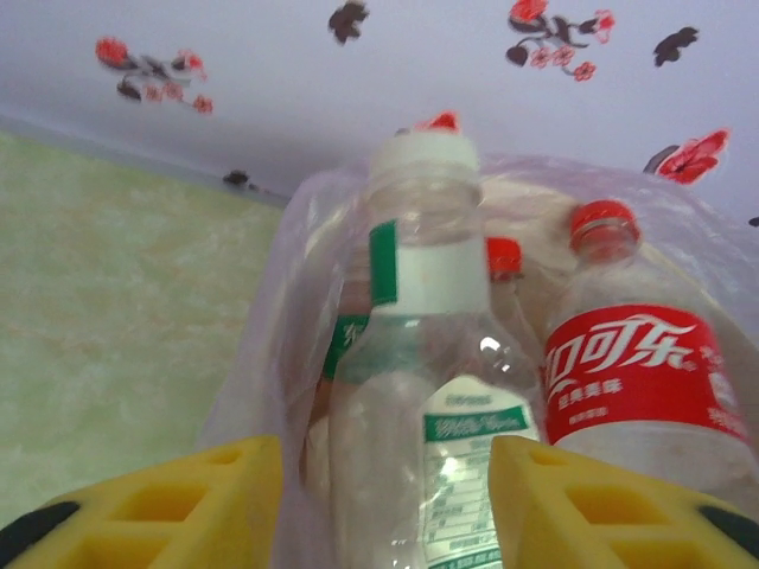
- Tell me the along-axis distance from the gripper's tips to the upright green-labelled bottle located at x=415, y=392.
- The upright green-labelled bottle located at x=415, y=392: 31 mm.
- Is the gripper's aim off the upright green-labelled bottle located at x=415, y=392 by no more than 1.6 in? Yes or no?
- yes
